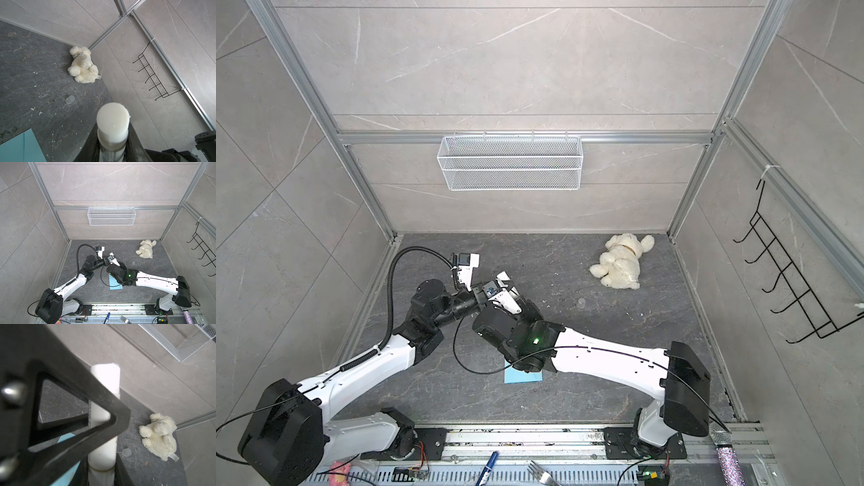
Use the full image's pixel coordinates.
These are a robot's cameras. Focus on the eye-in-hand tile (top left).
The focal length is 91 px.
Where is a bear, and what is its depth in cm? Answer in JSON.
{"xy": [82, 65], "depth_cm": 44.4}
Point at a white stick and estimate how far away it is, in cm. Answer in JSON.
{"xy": [113, 123], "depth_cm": 6.0}
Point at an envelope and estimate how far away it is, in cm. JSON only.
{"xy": [11, 147], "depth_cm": 20.5}
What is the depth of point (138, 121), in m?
0.727
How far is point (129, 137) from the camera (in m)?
0.075
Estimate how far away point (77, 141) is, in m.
0.331
